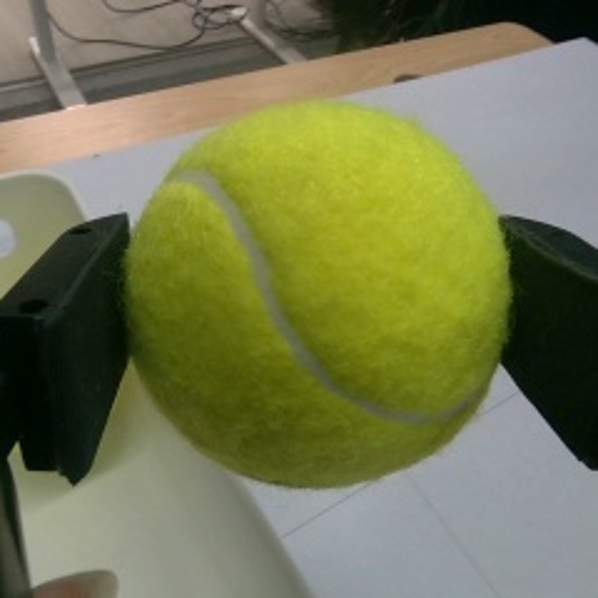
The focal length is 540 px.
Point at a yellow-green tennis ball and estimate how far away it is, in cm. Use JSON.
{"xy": [317, 285], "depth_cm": 7.8}
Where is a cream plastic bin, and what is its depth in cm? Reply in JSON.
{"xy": [200, 529], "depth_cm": 22.4}
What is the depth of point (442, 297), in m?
0.082
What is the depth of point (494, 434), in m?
0.280
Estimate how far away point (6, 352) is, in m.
0.076
